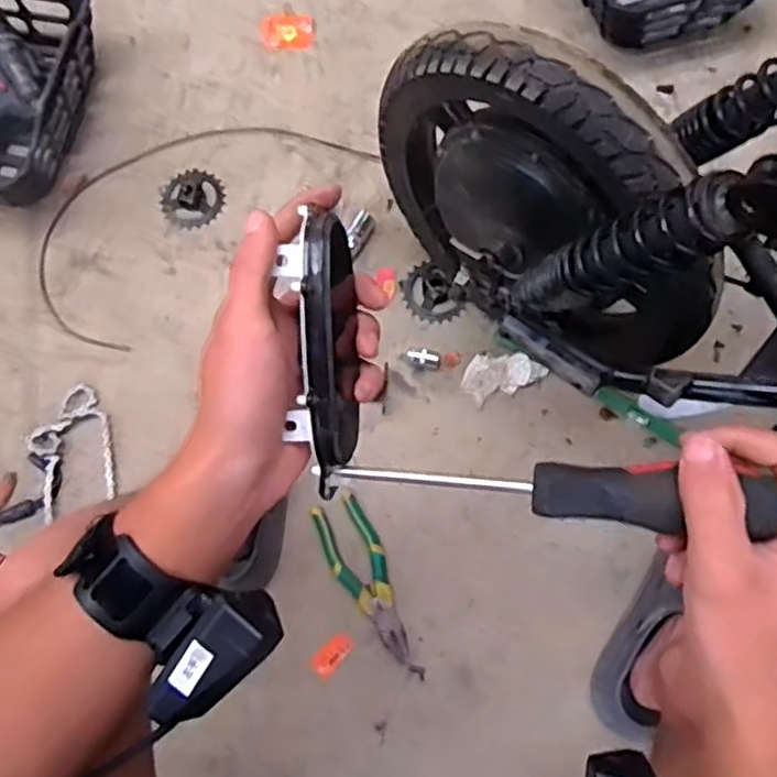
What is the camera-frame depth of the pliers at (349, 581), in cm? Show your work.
Edges: (312, 519), (408, 655)
True size parallel to the image plane ≈ 18.9 cm
Apparent size = √((408 − 312)² + (655 − 519)²) = 166 px
Focal length ≈ 710 px
Distance from the camera = focal length × true size / apparent size = 710 × 18.9 / 166 = 80.8 cm
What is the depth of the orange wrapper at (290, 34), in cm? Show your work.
Edges: (259, 31), (315, 31)
True size parallel to the image plane ≈ 8.1 cm
Apparent size = 315 − 259 = 56 px
Distance from the camera = focal length × true size / apparent size = 710 × 8.1 / 56 = 102.7 cm
